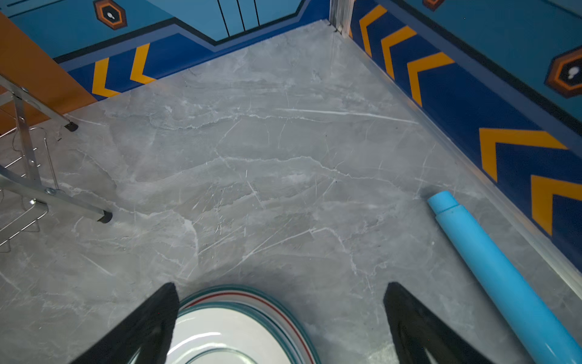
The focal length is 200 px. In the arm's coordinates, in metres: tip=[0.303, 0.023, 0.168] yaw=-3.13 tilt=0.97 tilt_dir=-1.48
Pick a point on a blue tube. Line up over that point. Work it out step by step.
Blue tube: pixel (491, 267)
Spot straight below the gripper: (299, 293)
Offset right in the image ≈ 0.191 m
Offset up in the image ≈ 0.019 m
Image right, in the arm's axes = (cos(yaw), sin(yaw)) = (cos(-3.13), sin(-3.13)) = (-1.000, -0.012)
Image up, in the arm's axes = (-sin(yaw), cos(yaw)) = (0.012, -1.000)
Move = offset right × image right + offset up × image up = 0.191 × (-1.000, -0.012) + 0.019 × (0.012, -1.000) = (-0.191, -0.021) m
New position = tip + move = (0.303, 0.023) + (-0.191, -0.021) = (0.112, 0.002) m
Distance to move = √((-0.191)² + (-0.021)²) = 0.192 m
Lined up before moving (within 0.02 m)? 0.192 ≥ 0.02, so no
